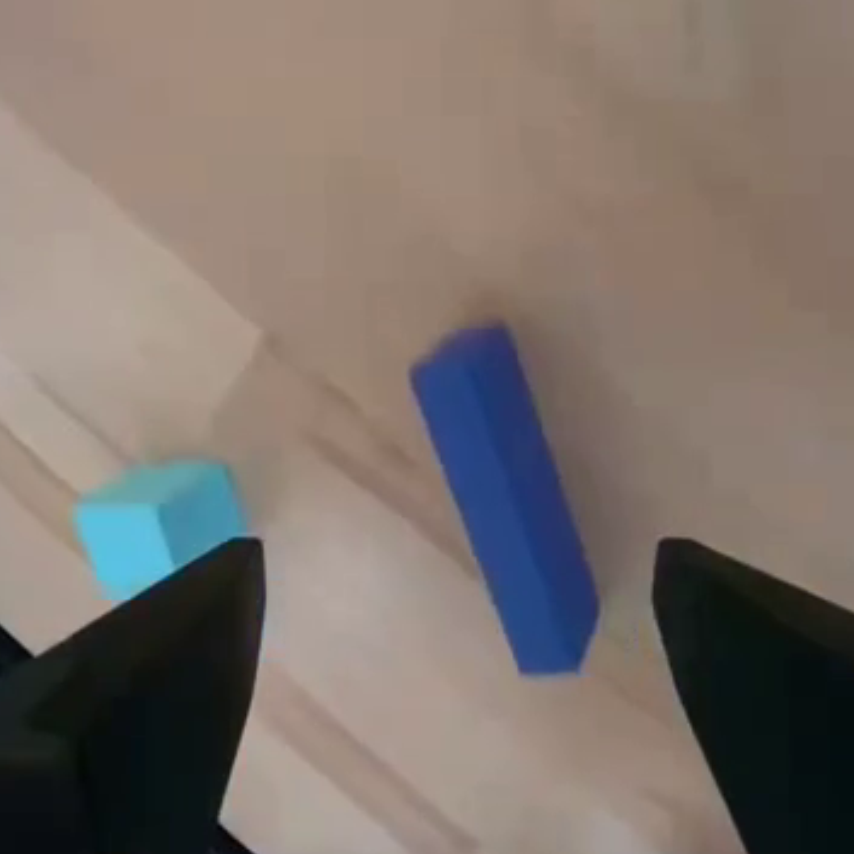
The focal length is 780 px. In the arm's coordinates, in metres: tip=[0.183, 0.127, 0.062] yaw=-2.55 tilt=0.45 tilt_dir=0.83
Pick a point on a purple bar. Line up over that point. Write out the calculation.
Purple bar: pixel (504, 494)
Spot straight below the gripper: (593, 380)
Offset right in the image ≈ -0.009 m
Offset up in the image ≈ -0.015 m
Image right, in the arm's axes = (cos(yaw), sin(yaw)) = (cos(-2.55), sin(-2.55)) = (-0.830, -0.558)
Image up, in the arm's axes = (-sin(yaw), cos(yaw)) = (0.558, -0.830)
Move = offset right × image right + offset up × image up = -0.009 × (-0.830, -0.558) + (-0.015) × (0.558, -0.830) = (-0.001, 0.017) m
New position = tip + move = (0.183, 0.127) + (-0.001, 0.017) = (0.182, 0.144) m
Length of the move = √((-0.001)² + 0.017²) = 0.017 m
Lined up before the move (within 0.02 m)? 0.017 < 0.02, so yes
